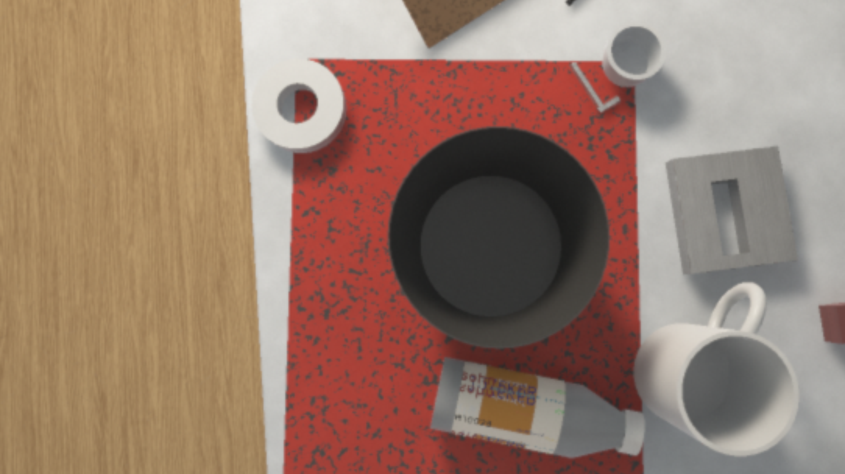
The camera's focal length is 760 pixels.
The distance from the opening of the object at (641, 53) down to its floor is 0.03 m.
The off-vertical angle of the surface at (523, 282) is 90 degrees.
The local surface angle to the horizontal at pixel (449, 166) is 82 degrees.
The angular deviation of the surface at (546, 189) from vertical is 9 degrees.
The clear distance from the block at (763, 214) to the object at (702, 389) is 0.02 m.
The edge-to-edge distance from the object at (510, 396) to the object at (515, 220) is 0.03 m.
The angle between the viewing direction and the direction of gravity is 5 degrees.
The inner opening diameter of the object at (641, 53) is 0.04 m.
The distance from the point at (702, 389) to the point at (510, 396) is 0.16 m.
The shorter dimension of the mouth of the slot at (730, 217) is 0.02 m.
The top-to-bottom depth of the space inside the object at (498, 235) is 0.11 m.
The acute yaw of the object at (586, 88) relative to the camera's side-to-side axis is 58 degrees.
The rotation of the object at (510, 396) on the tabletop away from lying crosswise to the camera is 12 degrees.
